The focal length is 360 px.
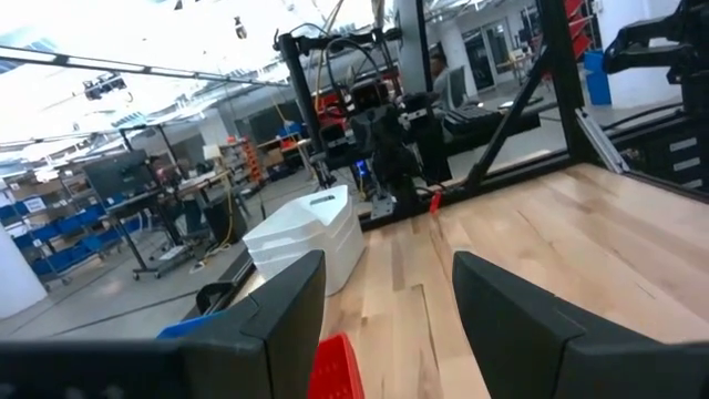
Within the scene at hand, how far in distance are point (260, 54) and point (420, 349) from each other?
4960mm

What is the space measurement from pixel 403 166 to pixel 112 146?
5.036 metres

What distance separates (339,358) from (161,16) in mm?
5023

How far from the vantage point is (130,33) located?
13.371 feet

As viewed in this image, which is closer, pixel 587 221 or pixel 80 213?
pixel 587 221

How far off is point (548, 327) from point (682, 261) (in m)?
0.387

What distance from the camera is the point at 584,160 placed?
64.3 centimetres

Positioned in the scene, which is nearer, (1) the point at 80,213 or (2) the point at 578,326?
(2) the point at 578,326

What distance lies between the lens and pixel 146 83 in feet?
14.867

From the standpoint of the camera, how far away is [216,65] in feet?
15.033

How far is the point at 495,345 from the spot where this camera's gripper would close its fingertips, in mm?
38

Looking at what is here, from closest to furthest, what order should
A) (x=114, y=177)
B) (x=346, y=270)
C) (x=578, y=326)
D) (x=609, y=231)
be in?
1. (x=578, y=326)
2. (x=609, y=231)
3. (x=346, y=270)
4. (x=114, y=177)

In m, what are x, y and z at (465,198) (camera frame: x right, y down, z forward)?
(0.202, -0.008, 0.669)

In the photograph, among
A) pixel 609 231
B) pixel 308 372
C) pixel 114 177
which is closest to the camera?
pixel 308 372

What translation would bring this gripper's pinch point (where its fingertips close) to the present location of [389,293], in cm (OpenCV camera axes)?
(3.3, 10.0, 37.0)

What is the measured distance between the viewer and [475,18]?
402.2cm

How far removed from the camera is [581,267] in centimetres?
38.0

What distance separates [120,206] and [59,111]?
5.182 ft

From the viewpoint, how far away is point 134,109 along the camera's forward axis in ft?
14.893

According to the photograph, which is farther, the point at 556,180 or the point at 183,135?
the point at 183,135

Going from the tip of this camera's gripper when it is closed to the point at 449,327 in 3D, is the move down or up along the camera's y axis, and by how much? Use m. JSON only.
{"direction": "down", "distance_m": 0.111}

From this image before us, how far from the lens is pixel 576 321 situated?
64 mm

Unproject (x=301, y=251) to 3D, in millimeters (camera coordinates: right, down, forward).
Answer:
(-85, 73, 555)

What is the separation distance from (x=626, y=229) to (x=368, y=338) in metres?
0.321

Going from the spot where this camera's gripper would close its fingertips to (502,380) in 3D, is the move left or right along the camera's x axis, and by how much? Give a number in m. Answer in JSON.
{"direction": "right", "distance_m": 0.022}

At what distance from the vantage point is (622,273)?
35.0 centimetres

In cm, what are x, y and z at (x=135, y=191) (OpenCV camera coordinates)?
(-254.6, -14.0, 409.8)
